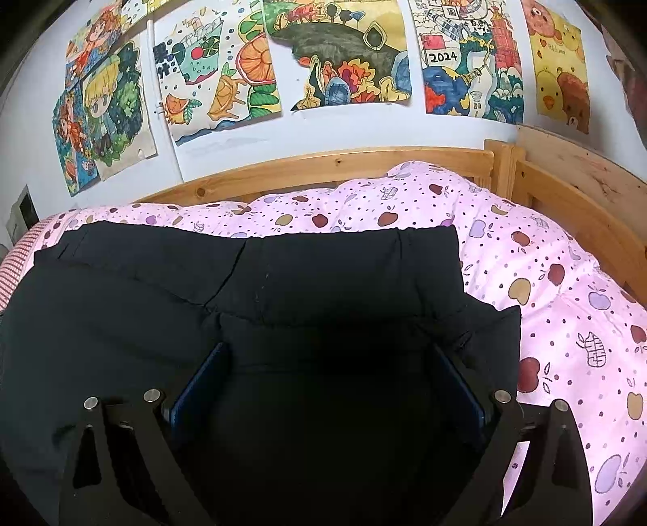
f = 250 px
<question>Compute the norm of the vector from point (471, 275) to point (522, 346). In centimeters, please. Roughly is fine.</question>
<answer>about 6cm</answer>
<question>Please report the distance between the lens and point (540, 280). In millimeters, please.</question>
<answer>about 115mm</answer>
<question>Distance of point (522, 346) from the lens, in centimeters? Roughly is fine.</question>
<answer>about 9cm</answer>
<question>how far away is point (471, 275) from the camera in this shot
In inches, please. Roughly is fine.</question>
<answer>about 5in</answer>
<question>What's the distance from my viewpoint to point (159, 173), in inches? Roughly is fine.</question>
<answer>about 19in</answer>
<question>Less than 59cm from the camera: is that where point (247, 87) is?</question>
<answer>yep</answer>
